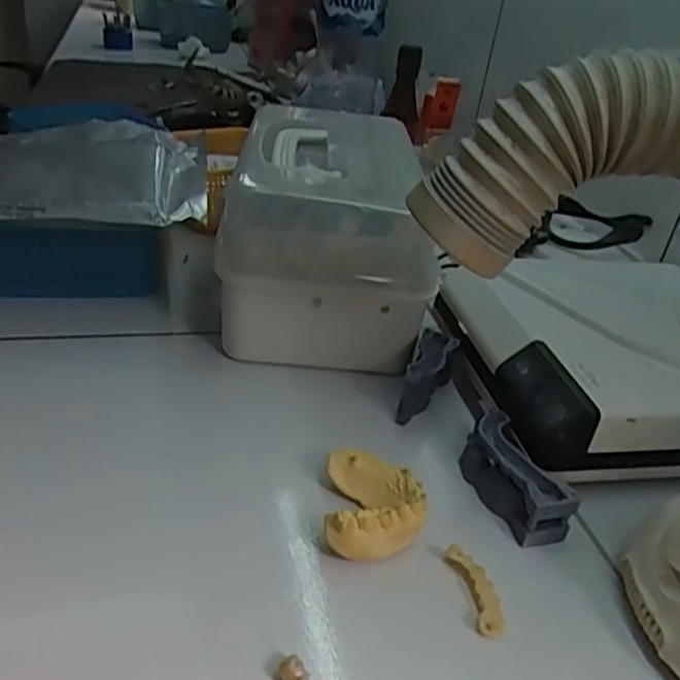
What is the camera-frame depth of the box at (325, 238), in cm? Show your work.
Edges: (328, 111), (328, 369)
Real size parallel to the image plane ≈ 21.2 cm
Size in the image = 369 − 111 = 258 px
Focal length ≈ 660 px
Depth = focal length × real size ÷ size in the image = 660 × 21.2 ÷ 258 = 54.2 cm
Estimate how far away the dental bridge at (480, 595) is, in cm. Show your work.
Edges: (454, 544), (497, 637)
Real size parallel to the image plane ≈ 5.1 cm
Size in the image = √((497 − 454)² + (637 − 544)²) = 102 px
Depth = focal length × real size ÷ size in the image = 660 × 5.1 ÷ 102 = 33.0 cm
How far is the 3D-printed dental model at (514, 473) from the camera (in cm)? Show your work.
Edges: (471, 433), (565, 538)
Real size parallel to the image plane ≈ 8.2 cm
Size in the image = √((565 − 471)² + (538 − 433)²) = 141 px
Depth = focal length × real size ÷ size in the image = 660 × 8.2 ÷ 141 = 38.4 cm
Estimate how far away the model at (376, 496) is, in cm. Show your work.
Edges: (366, 452), (366, 560)
Real size parallel to the image plane ≈ 5.9 cm
Size in the image = 560 − 452 = 108 px
Depth = focal length × real size ÷ size in the image = 660 × 5.9 ÷ 108 = 36.1 cm
